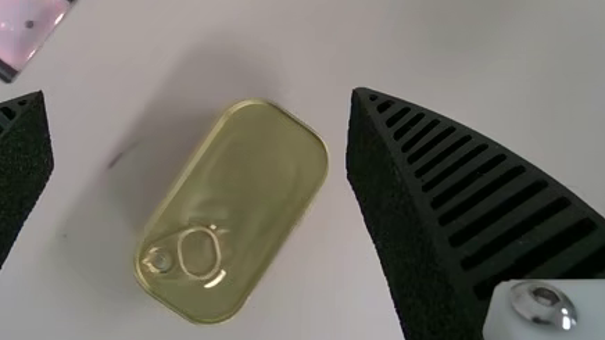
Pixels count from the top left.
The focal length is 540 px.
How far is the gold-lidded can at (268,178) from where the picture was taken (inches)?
10.2 inches.

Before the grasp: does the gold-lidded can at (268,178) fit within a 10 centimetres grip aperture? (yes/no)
Yes.

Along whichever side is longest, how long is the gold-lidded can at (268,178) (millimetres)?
106 millimetres.

